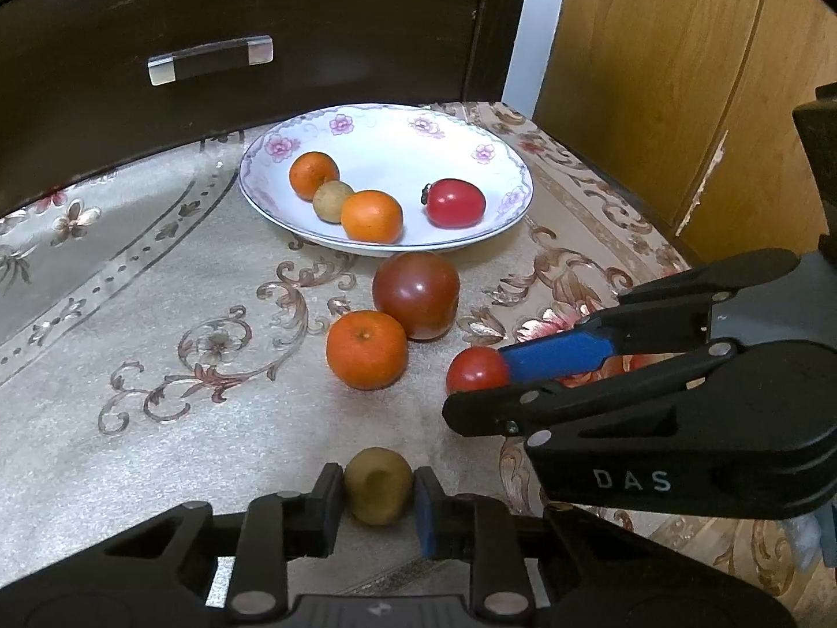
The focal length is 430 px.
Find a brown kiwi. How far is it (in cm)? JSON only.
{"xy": [378, 486], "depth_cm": 14.7}
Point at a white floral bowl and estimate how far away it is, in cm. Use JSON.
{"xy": [514, 165], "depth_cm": 25.4}
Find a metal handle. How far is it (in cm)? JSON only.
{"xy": [211, 59], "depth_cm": 22.4}
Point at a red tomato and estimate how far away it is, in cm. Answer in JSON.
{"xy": [456, 203], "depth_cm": 23.1}
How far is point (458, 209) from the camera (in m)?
0.233
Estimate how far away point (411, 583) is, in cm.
15.0
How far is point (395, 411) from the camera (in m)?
0.190
